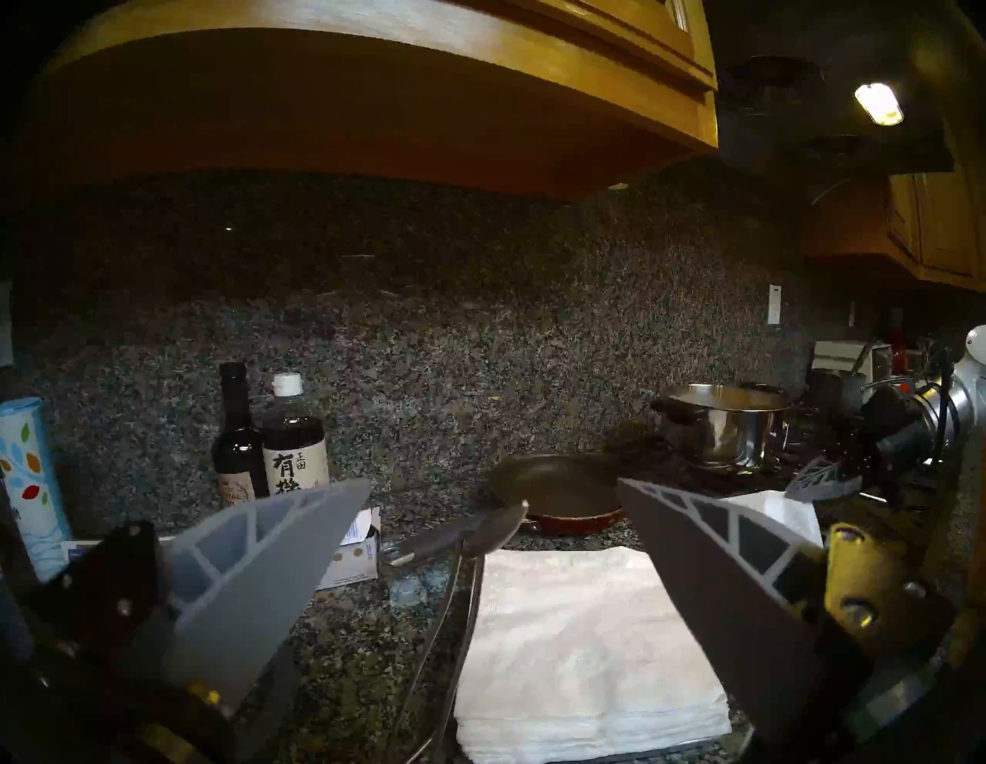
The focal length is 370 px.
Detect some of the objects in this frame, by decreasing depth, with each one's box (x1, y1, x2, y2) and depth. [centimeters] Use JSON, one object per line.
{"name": "frying pan", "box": [380, 454, 624, 567], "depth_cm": 53.0}
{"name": "stainless steel pot", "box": [652, 384, 790, 469], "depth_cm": 50.7}
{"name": "dark glass bottle", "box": [212, 362, 269, 507], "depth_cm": 39.1}
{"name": "soy sauce bottle", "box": [261, 373, 330, 494], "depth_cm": 38.5}
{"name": "small white box", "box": [316, 506, 381, 590], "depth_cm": 35.7}
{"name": "white paper napkin stack", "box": [455, 548, 730, 764], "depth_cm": 23.1}

